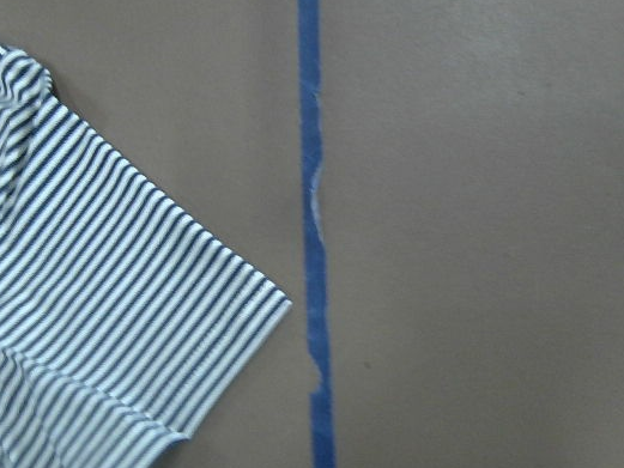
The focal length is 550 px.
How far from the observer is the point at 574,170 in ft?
0.741

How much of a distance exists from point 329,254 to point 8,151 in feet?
0.549

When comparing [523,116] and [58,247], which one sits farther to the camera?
[58,247]

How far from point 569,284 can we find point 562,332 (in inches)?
0.76

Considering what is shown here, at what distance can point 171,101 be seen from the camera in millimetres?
268

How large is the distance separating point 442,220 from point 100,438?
7.23 inches

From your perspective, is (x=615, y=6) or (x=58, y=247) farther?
(x=58, y=247)

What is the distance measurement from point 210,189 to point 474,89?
12.7cm

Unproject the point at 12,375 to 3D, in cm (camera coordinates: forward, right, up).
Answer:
(26.7, -14.4, -6.8)

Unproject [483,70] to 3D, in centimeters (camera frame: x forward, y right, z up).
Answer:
(23.6, 7.3, 7.0)

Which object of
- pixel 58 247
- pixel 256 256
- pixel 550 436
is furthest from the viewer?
pixel 58 247

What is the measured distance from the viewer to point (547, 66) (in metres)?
0.230

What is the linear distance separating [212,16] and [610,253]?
0.677ft

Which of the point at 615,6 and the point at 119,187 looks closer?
the point at 615,6

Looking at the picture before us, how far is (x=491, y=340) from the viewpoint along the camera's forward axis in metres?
0.228

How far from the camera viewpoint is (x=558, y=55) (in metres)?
0.230

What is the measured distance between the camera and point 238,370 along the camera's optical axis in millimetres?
251

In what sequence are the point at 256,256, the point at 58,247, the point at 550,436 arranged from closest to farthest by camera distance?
the point at 550,436 < the point at 256,256 < the point at 58,247

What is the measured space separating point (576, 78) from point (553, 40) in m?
0.019

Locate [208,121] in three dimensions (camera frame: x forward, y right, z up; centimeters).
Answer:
(26.2, -4.9, 5.4)

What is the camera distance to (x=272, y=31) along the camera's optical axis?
0.847 feet

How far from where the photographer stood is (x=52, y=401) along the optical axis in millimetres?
259

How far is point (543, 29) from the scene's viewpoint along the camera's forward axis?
232 mm
